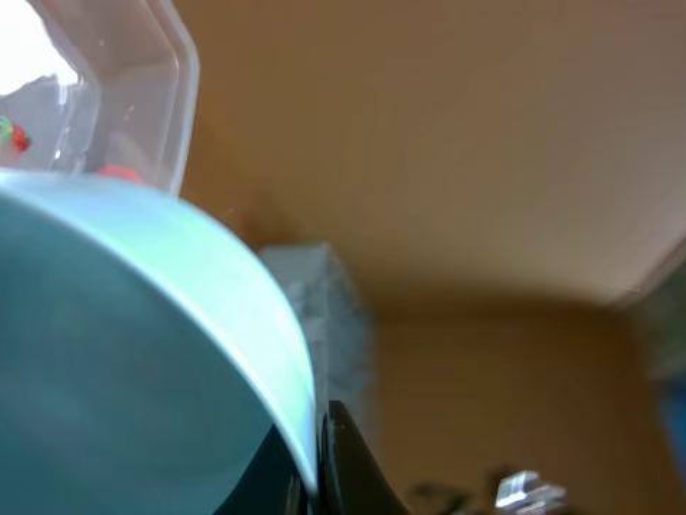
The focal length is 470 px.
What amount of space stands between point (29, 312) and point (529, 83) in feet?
1.97

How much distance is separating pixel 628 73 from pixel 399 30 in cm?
28.6

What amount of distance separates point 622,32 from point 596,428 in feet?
3.05

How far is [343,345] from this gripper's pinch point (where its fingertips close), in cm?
88.1

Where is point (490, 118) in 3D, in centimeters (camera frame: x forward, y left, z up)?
(63.0, -19.6, 18.6)

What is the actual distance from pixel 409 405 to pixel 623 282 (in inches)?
23.00

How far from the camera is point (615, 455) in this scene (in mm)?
1091

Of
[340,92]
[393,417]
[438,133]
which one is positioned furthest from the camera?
[393,417]

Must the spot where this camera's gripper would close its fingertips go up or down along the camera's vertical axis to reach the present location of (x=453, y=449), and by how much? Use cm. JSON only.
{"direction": "down", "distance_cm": 43.6}

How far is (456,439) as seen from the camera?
1153mm

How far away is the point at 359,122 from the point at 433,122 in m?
0.10

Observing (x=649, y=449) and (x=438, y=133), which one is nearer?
(x=438, y=133)

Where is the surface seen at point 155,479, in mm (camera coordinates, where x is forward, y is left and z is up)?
(122, 51, -60)

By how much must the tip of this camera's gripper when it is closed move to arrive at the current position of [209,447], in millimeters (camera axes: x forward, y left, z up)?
(29, 30, -18)

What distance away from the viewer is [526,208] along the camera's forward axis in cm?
81.4

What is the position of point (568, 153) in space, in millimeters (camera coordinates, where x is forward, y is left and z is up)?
(694, -328, 151)

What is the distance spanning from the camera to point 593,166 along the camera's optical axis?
72.1 centimetres

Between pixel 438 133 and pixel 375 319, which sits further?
pixel 375 319

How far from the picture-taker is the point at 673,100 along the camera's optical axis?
608 mm

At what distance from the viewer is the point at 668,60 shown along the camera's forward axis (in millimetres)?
553

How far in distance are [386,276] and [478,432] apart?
0.46 m

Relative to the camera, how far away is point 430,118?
62.8 centimetres

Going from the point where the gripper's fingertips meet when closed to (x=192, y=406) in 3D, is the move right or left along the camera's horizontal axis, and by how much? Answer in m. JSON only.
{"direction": "left", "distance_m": 0.035}

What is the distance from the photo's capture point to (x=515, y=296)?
1150 millimetres

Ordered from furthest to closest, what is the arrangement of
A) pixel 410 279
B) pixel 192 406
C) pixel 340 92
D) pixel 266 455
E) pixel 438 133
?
pixel 410 279, pixel 438 133, pixel 340 92, pixel 192 406, pixel 266 455

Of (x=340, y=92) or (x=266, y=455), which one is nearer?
(x=266, y=455)

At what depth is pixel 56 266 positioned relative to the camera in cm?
11.4
